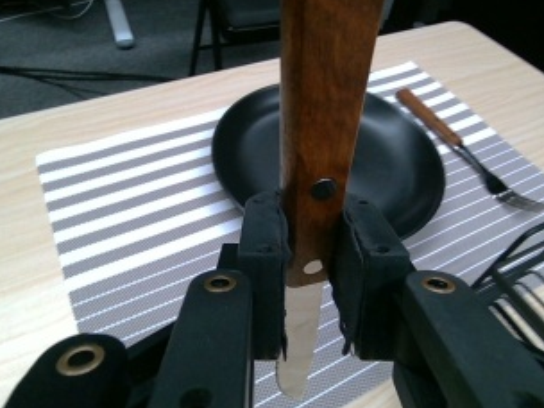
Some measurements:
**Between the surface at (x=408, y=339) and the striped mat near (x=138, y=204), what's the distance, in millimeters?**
294 mm

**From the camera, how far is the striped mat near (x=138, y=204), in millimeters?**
331 mm

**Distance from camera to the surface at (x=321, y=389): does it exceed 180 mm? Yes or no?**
yes

